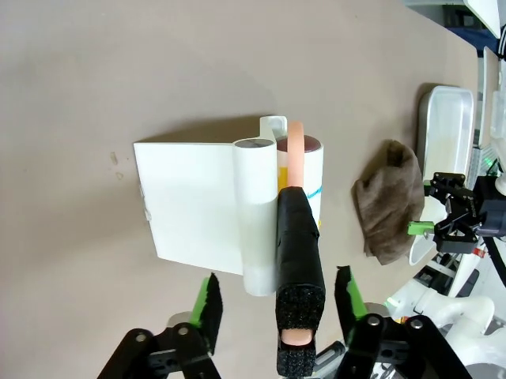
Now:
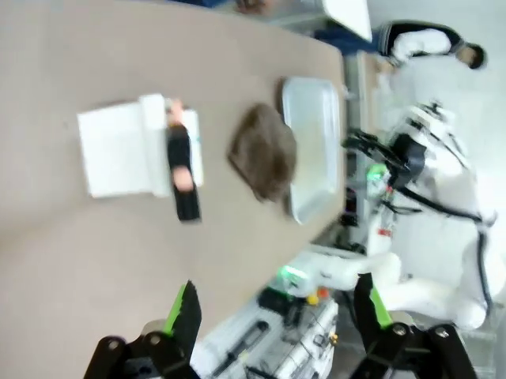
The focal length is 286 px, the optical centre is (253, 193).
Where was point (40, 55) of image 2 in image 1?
[69, 46]
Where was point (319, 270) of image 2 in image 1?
[411, 302]
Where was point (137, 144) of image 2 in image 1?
[226, 208]
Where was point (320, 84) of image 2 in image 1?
[460, 94]
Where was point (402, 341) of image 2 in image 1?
on the gripper
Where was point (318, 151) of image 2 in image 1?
hidden
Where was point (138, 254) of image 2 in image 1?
hidden
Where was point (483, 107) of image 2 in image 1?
out of view
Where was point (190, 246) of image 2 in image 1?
hidden
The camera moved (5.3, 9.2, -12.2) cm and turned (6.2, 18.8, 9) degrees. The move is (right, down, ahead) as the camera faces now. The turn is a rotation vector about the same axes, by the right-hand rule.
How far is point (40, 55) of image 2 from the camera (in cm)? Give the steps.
Same point in image 1: (69, 46)
Lens distortion: too large to triangulate
Estimated depth ~ 23.2 cm
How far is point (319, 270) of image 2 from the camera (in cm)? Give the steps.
Same point in image 1: (411, 302)
Lens distortion: too large to triangulate
Estimated depth ~ 94.9 cm
